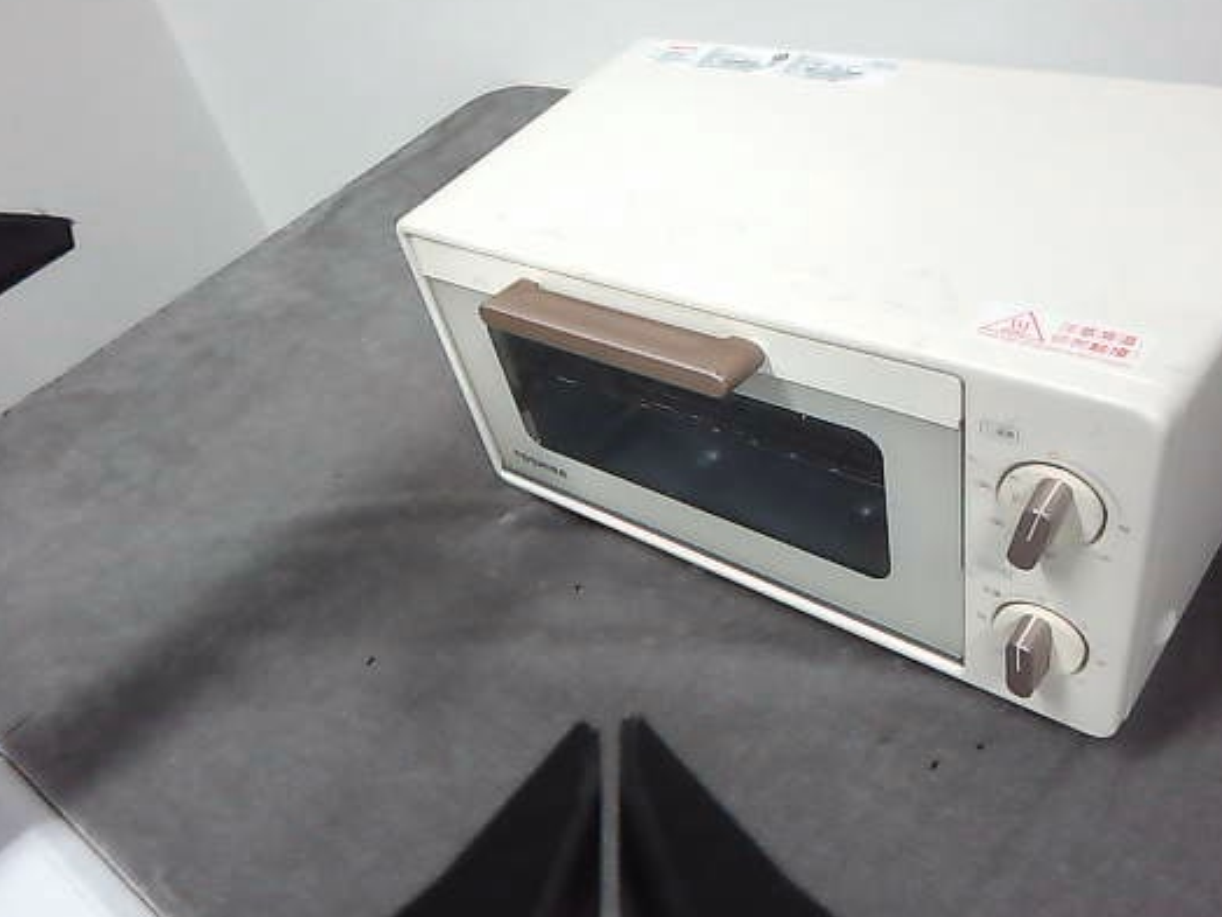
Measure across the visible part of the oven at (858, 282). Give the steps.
True size ≈ 26.9 cm
Opposite edges: (730, 582), (952, 65)
Apparent size = √((952 - 730)² + (582 - 65)²) = 563 px
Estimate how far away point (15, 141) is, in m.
1.384
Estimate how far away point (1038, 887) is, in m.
0.426
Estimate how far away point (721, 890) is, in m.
0.083
